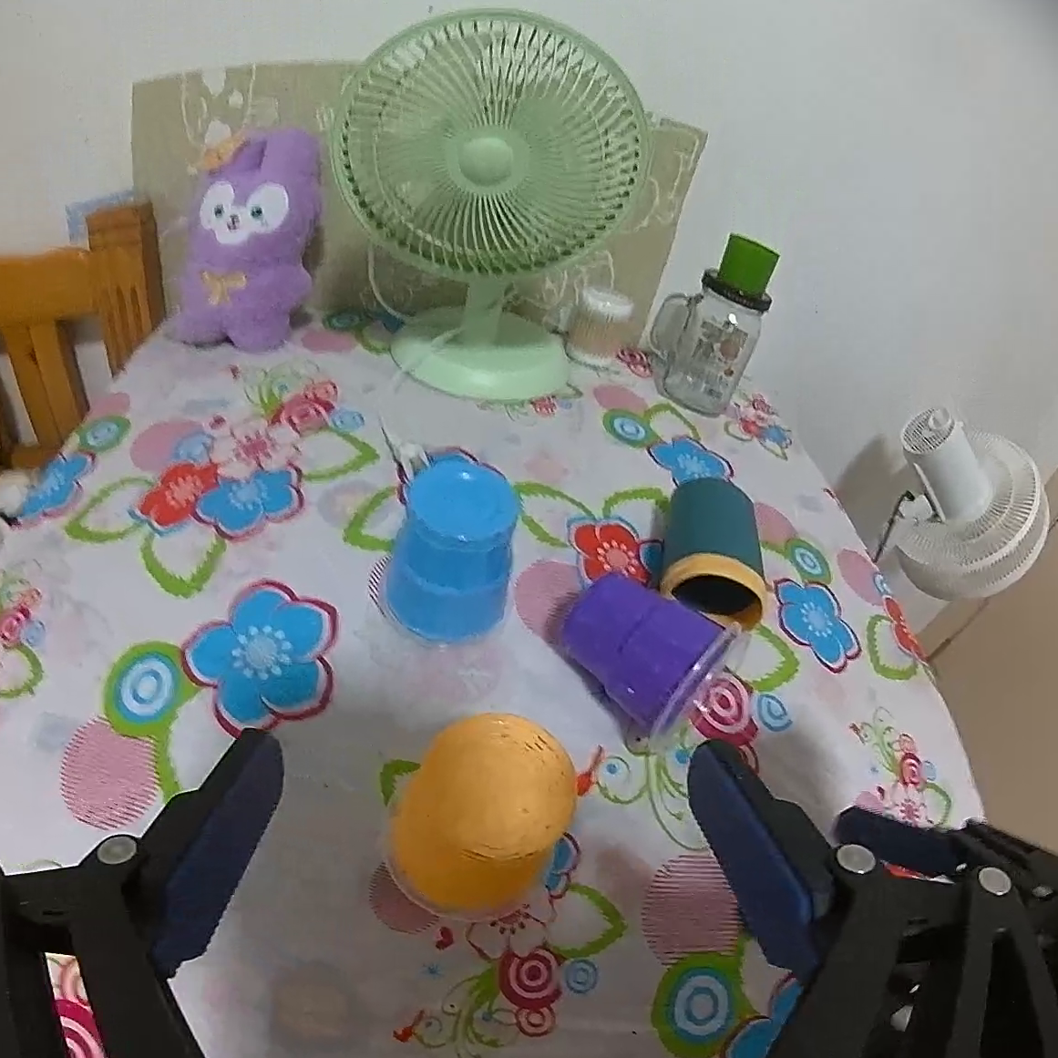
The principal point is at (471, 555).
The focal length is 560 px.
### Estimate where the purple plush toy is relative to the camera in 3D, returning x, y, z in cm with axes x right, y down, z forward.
(-20.7, -30.8, 40.4)

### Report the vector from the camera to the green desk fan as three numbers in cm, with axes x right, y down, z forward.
(0.6, -25.4, 30.0)

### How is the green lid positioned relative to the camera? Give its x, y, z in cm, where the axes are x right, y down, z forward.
(24.9, -29.2, 41.8)

